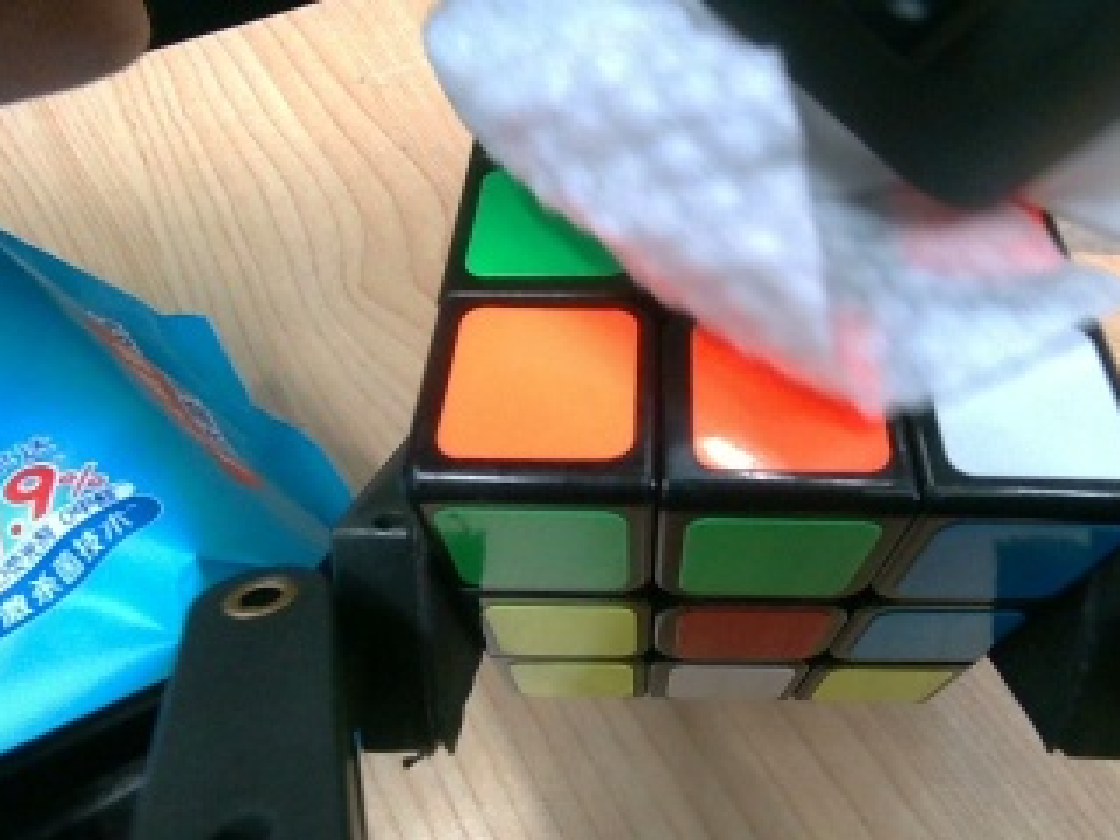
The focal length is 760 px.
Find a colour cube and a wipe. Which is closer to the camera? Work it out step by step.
Colour cube: pixel (712, 537), depth ≈ 5.2 cm
Wipe: pixel (110, 484), depth ≈ 10.3 cm
Comparison: 5.2 < 10.3
Answer: colour cube
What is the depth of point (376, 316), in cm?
21.8
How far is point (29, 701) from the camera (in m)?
0.09
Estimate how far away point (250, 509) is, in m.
0.11
